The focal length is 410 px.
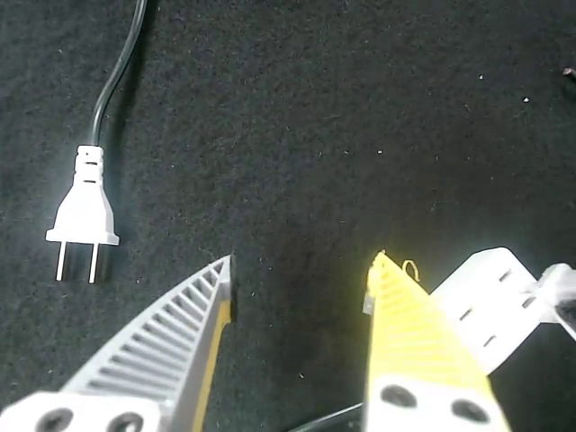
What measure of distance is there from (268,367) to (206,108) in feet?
0.363

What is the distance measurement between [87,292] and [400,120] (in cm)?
14.9

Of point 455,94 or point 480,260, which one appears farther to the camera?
point 455,94

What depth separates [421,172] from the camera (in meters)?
0.177

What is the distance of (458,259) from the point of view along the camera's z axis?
0.169 m

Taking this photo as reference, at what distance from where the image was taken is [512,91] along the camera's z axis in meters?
0.189

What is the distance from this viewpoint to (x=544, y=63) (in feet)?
0.634

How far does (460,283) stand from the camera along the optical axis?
0.153m

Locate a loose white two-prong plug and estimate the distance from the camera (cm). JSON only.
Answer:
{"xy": [84, 211], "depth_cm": 15.3}

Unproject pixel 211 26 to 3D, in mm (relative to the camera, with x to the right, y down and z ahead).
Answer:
(-30, -84, 189)

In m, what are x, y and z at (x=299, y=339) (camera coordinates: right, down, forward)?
(0.009, 0.050, 0.158)

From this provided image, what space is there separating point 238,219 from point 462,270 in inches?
3.59

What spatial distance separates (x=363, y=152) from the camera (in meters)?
0.178

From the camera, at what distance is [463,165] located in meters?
0.179

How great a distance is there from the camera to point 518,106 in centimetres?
18.7

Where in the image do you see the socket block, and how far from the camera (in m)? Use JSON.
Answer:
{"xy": [490, 301], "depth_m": 0.146}

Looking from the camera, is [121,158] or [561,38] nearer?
[121,158]

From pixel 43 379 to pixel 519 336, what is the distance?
17.2 centimetres

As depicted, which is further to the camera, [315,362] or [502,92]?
[502,92]
